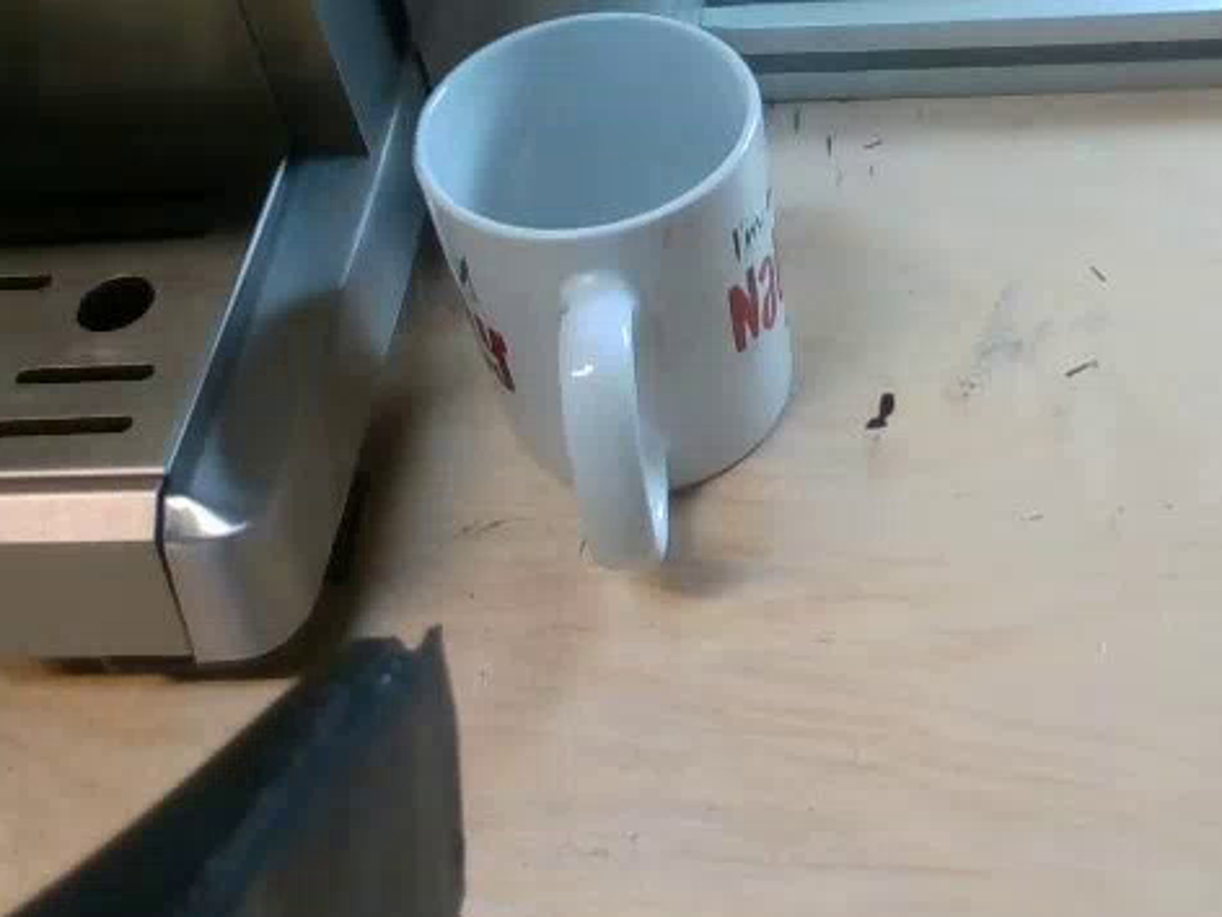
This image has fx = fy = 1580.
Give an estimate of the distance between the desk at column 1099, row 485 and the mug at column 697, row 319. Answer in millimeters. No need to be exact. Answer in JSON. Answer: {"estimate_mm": 114}
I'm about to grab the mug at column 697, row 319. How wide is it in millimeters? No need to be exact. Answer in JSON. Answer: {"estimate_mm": 76}
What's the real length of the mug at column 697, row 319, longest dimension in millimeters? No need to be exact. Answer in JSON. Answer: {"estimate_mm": 122}
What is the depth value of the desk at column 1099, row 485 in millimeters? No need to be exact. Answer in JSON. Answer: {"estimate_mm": 405}
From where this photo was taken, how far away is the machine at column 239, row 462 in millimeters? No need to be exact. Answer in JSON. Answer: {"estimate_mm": 362}
